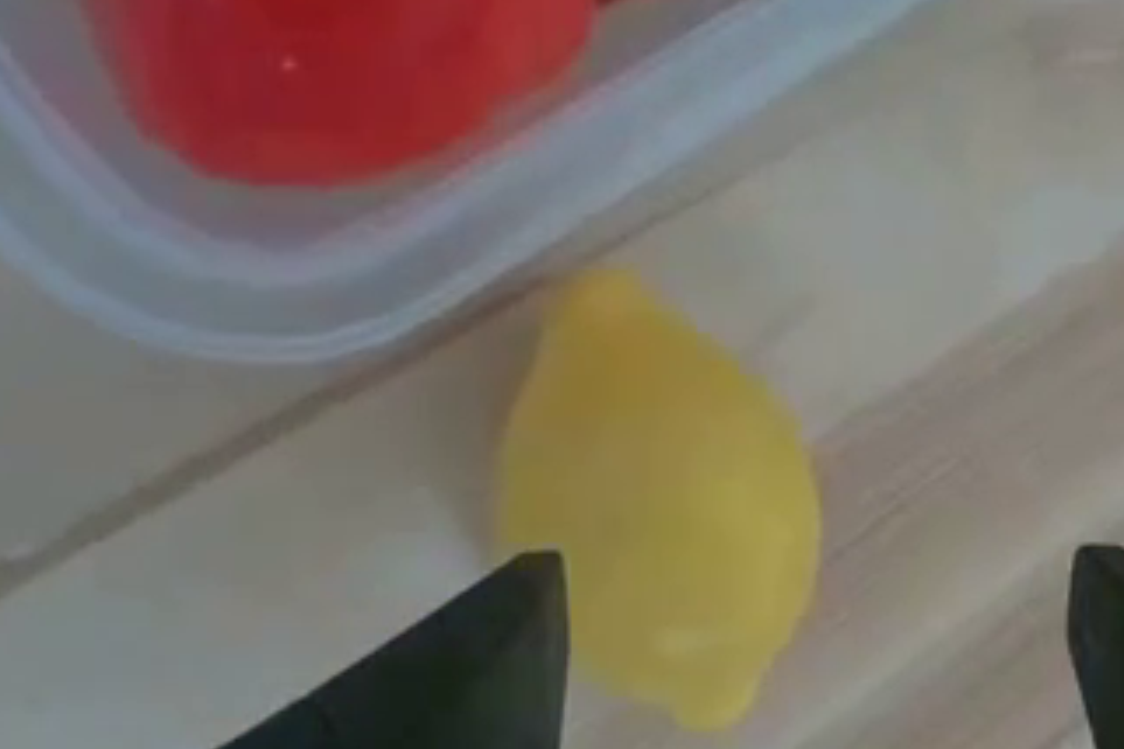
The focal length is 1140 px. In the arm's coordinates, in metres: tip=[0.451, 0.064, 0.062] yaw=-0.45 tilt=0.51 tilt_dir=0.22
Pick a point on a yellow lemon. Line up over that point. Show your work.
Yellow lemon: pixel (660, 488)
Going straight down, the gripper lands at: (693, 535)
Error right in the image ≈ -0.004 m
Error up in the image ≈ 0.006 m
Image right, in the arm's axes = (cos(yaw), sin(yaw)) = (cos(-0.45), sin(-0.45)) = (0.900, -0.435)
Image up, in the arm's axes = (-sin(yaw), cos(yaw)) = (0.435, 0.900)
Move = error right × image right + error up × image up = -0.004 × (0.900, -0.435) + 0.006 × (0.435, 0.900) = (-0.001, 0.007) m
Goal = tip + move = (0.451, 0.064) + (-0.001, 0.007) = (0.450, 0.071) m
Distance to move = √((-0.001)² + 0.007²) = 0.007 m
Lined up before the move (within 0.02 m)? 0.007 < 0.02, so yes
